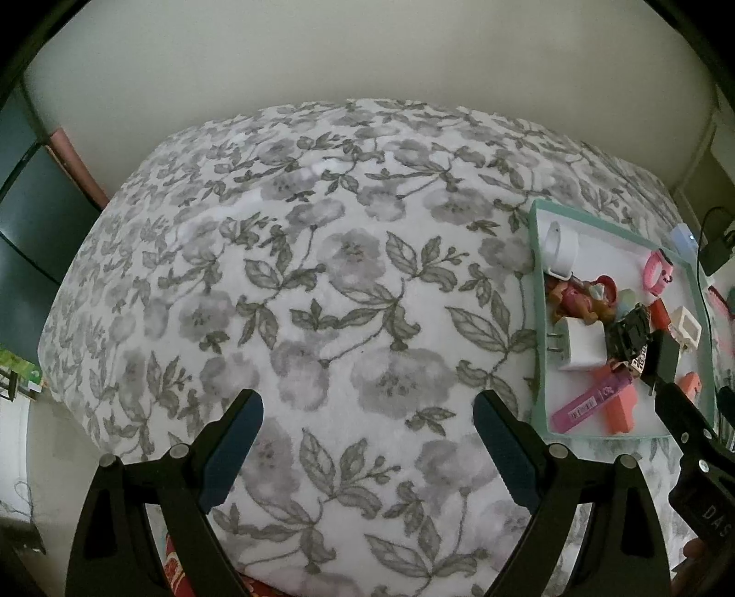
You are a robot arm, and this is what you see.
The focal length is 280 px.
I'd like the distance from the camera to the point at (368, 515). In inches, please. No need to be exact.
7

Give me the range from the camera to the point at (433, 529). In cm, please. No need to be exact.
16

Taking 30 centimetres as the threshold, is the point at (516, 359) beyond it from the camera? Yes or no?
No.

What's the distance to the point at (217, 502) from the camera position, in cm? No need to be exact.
6

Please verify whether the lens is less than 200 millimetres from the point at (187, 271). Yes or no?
No.

